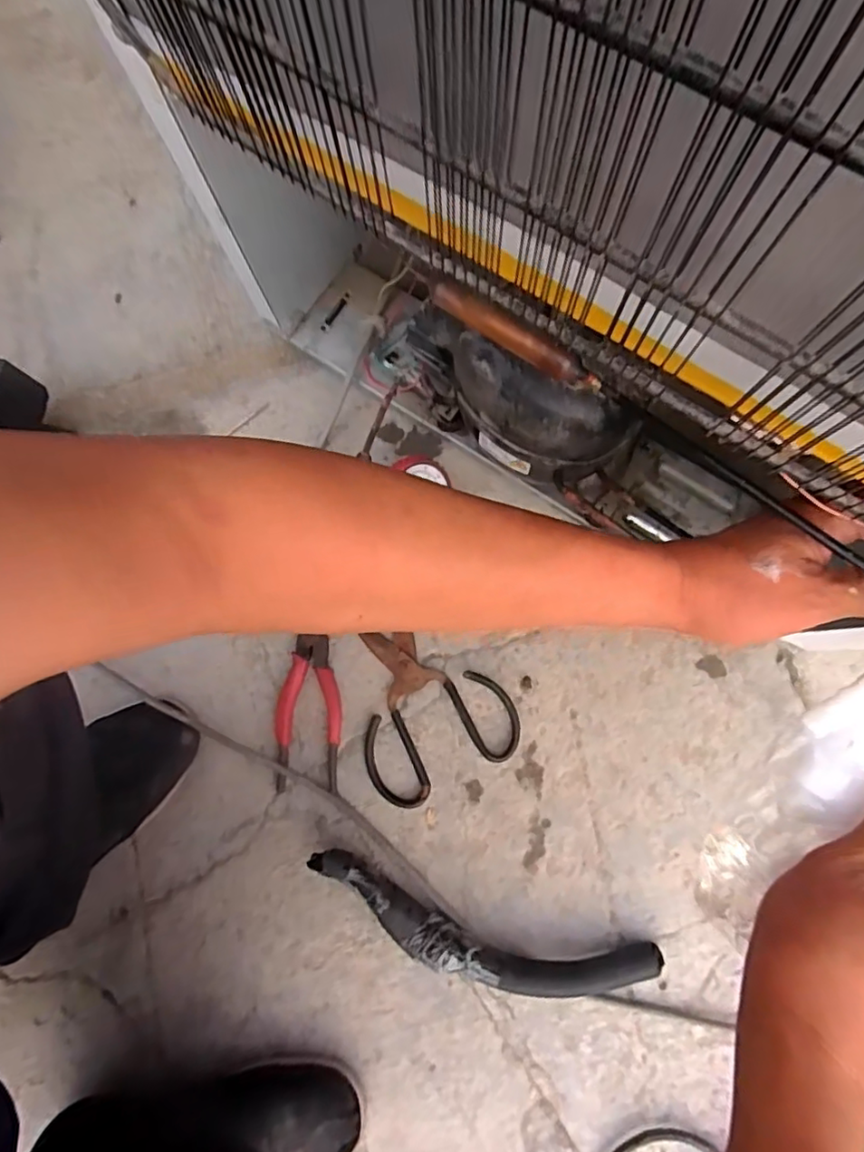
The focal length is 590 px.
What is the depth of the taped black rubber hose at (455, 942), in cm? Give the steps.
Endpoints: (306, 865), (661, 974)
True size ≈ 31.7 cm
Apparent size = √((661 − 306)² + (974 − 865)²) = 371 px
Distance = focal length × true size ÷ apparent size = 590 × 31.7 ÷ 371 = 50.4 cm
